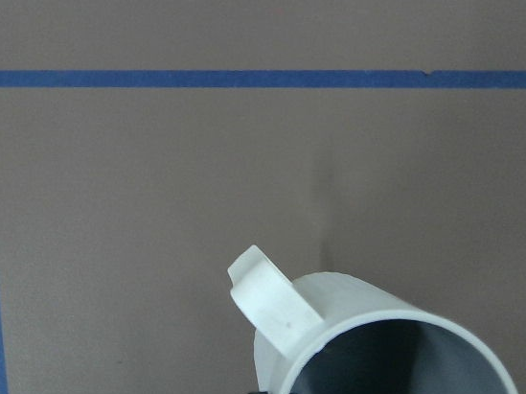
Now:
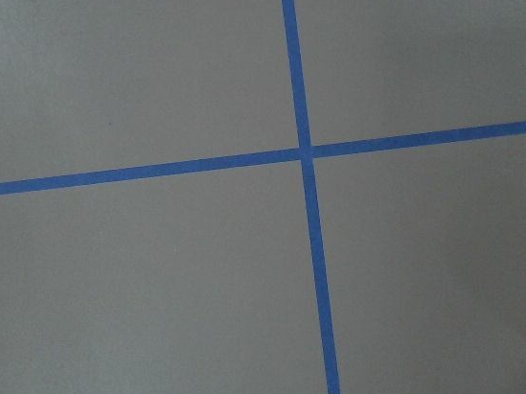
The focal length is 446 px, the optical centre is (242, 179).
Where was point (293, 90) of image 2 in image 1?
out of view
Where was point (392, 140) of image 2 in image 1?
[84, 74]
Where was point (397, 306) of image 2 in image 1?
[75, 284]
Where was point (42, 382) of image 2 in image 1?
out of view
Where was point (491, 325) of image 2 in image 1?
[186, 321]
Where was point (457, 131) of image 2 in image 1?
[169, 72]
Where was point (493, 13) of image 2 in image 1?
out of view
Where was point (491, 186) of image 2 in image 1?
[206, 152]
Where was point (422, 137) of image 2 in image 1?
[123, 74]
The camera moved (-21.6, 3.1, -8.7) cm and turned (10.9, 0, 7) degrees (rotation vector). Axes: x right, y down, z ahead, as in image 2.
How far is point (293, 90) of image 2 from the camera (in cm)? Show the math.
Same point in image 1: out of view, so can't triangulate
Depth by eye ≈ 36.0 cm
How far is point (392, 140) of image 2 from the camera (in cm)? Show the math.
Same point in image 1: (84, 74)
Lens distortion: small
Without the rotation = (84, 74) rotated by (-10.9, 0, -7) degrees = (81, 180)
Parallax in x = 81 − 392 = -311 px
Pixels from centre = 81 − 242 = -161 px
Depth = (focal length × move right − pixels from centre × move ahead) / parallax = (446 × (-21.6) − (-161) × (-8.7)) / (-311) = (-9633.6 − 1400.7) / (-311) = -11034.3 / (-311) = 35.5 cm
